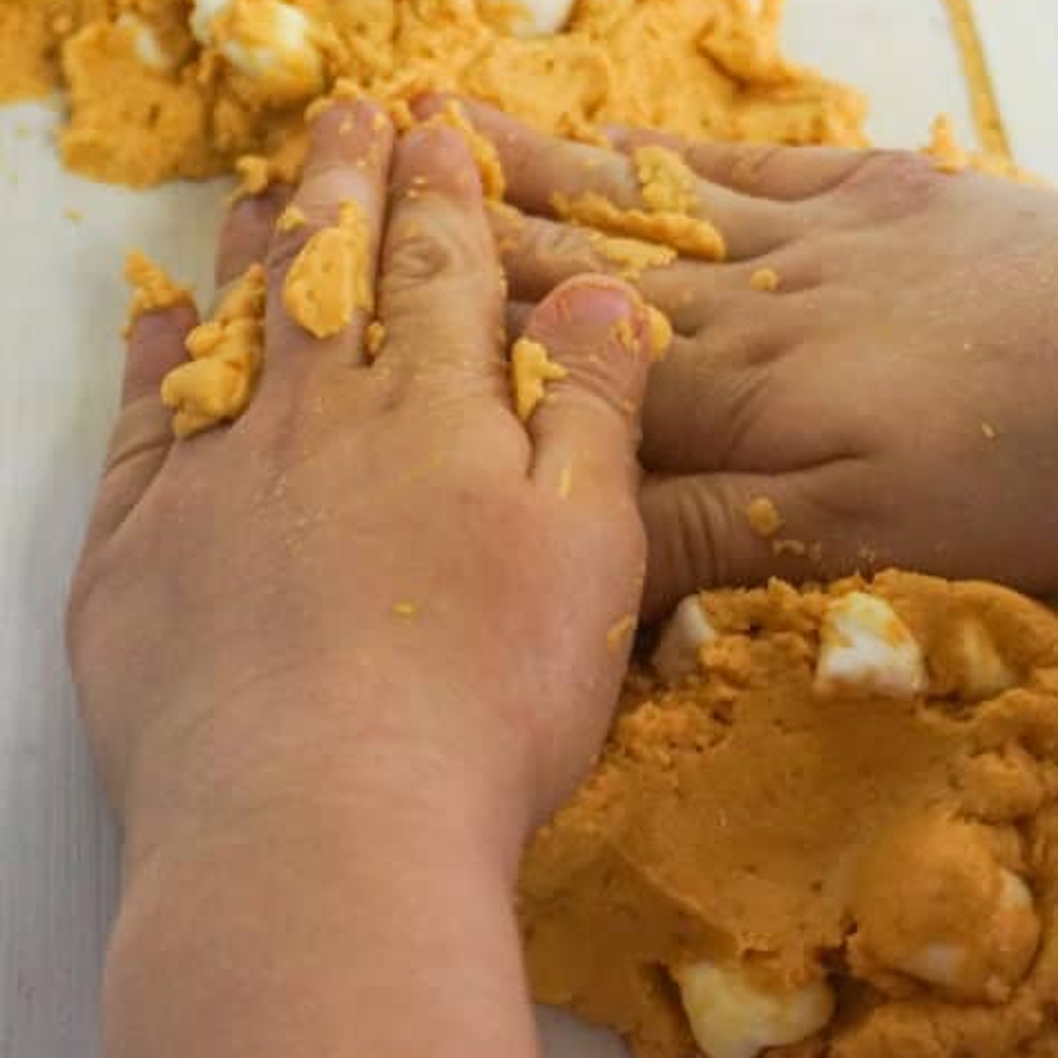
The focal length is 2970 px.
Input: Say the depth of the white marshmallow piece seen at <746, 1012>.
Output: Somewhere near 37.1 cm.
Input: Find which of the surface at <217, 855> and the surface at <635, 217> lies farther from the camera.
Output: The surface at <635, 217> lies farther out.
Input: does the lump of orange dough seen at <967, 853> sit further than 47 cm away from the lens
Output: no
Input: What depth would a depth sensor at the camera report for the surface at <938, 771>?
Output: Somewhere near 38.1 cm.
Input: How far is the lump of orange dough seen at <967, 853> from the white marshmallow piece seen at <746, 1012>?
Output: That's roughly 3.4 cm.
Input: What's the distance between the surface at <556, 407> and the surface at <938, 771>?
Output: My estimate is 6.8 cm.
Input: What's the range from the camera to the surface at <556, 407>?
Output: The surface at <556, 407> sits about 38.2 cm away.
